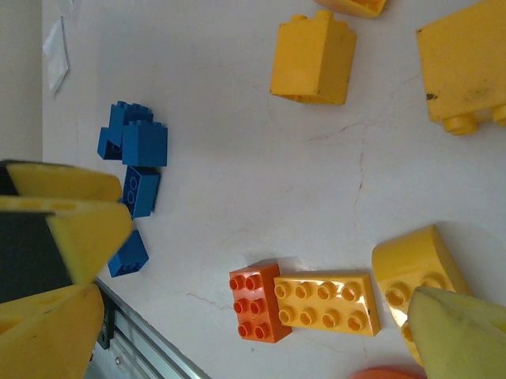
<question>What translation, in centimetres, carries the fingertip point onto the blue legos? Express it along the camera axes: x forward, y left, z up.</question>
<answer>(19.5, 10.9, 6.6)</answer>
